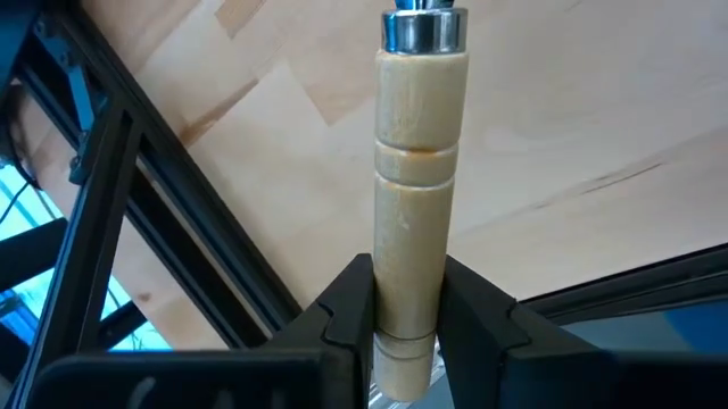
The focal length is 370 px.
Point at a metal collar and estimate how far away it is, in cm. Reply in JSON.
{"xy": [423, 27], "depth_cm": 6.2}
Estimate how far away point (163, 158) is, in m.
0.244
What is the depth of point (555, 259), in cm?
19.1
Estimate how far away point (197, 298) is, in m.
0.284
